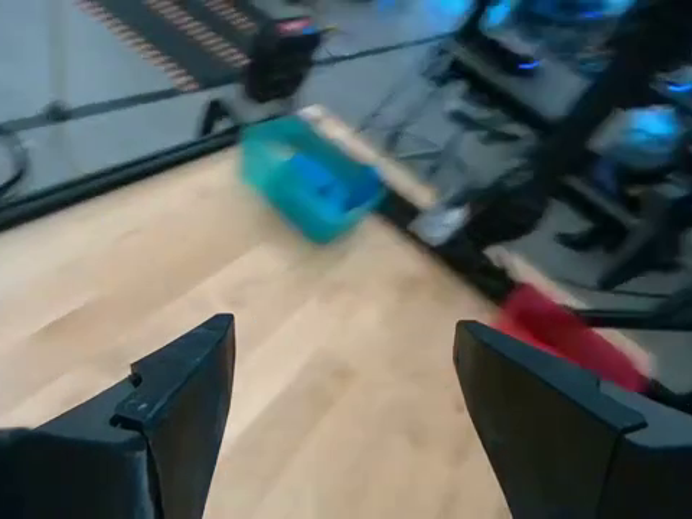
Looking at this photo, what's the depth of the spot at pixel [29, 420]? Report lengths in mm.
336 mm

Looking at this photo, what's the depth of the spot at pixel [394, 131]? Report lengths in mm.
2916 mm

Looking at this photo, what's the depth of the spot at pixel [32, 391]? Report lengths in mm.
351 mm

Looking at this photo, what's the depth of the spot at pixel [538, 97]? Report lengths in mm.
1158 mm

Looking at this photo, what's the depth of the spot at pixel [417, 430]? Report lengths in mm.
502 mm

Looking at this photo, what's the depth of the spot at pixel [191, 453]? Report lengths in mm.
73 mm

